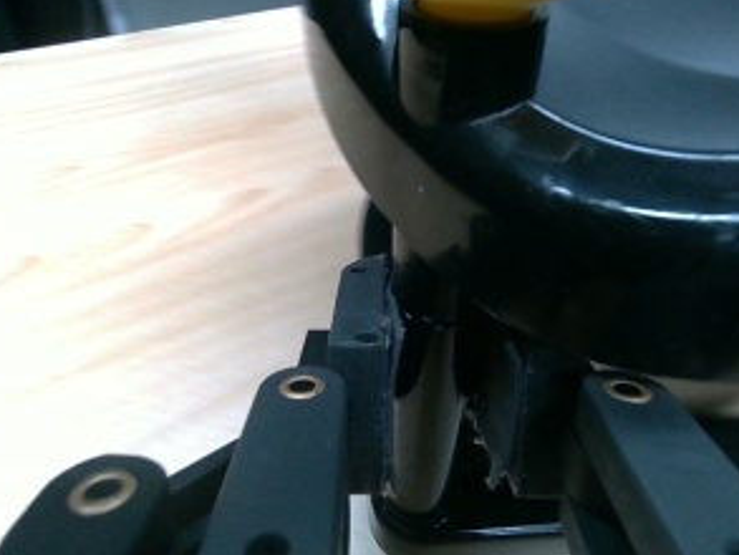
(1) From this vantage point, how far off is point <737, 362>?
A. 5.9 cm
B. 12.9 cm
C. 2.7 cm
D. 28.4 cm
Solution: A
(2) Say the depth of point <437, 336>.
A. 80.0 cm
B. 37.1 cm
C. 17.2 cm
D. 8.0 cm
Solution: D
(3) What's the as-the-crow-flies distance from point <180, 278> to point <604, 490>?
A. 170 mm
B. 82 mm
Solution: A
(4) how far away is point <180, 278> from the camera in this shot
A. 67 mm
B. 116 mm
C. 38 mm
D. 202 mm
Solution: D
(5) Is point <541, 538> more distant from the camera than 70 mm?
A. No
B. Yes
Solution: B
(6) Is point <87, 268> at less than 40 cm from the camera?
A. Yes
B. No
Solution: A
